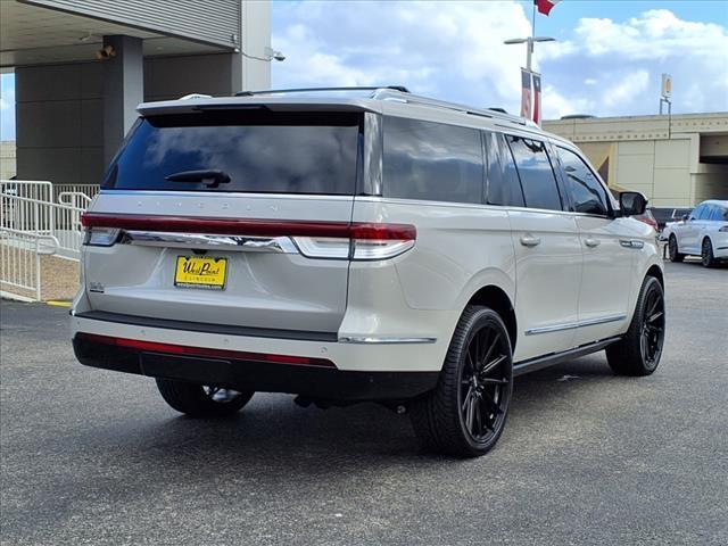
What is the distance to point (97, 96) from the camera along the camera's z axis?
24.8 m

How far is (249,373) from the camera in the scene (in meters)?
4.46

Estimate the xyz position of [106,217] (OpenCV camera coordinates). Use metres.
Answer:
(-1.39, -0.30, 4.93)

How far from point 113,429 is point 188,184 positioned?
1.91 meters

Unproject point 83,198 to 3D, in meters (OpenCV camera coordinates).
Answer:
(-5.98, -1.59, 19.52)

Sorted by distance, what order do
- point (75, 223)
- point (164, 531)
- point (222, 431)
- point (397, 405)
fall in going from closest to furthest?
point (164, 531) < point (397, 405) < point (222, 431) < point (75, 223)

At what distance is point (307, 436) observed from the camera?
5.65m

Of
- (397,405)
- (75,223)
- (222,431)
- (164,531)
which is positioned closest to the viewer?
(164,531)

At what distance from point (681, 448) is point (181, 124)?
11.3 feet

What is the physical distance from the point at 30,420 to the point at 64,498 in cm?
169

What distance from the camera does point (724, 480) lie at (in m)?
4.84

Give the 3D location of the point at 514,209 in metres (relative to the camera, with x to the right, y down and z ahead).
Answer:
(0.92, -0.39, 5.58)

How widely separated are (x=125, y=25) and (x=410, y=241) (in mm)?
15552

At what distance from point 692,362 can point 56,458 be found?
5.79 meters

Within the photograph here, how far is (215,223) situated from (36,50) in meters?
20.7

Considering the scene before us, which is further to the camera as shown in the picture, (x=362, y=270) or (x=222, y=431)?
(x=222, y=431)

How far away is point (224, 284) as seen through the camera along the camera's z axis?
4570mm

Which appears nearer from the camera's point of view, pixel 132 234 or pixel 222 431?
pixel 132 234

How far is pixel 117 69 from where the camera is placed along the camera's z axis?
66.8ft

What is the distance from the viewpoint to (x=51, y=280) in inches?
555

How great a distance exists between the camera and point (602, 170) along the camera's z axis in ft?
172

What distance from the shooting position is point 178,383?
585 cm

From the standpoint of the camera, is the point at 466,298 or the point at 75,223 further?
the point at 75,223
